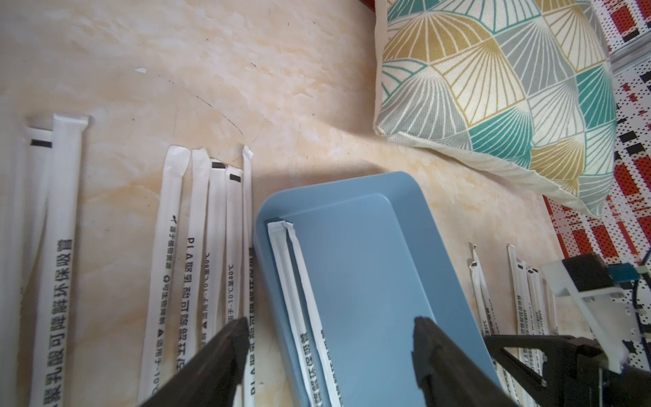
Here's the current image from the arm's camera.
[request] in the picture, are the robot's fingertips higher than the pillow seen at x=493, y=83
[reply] no
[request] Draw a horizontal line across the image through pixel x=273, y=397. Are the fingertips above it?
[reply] yes
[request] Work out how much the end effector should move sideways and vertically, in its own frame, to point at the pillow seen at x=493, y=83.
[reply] 15.5 centimetres to the right, 8.3 centimetres up
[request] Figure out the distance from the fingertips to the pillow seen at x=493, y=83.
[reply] 24.9 centimetres
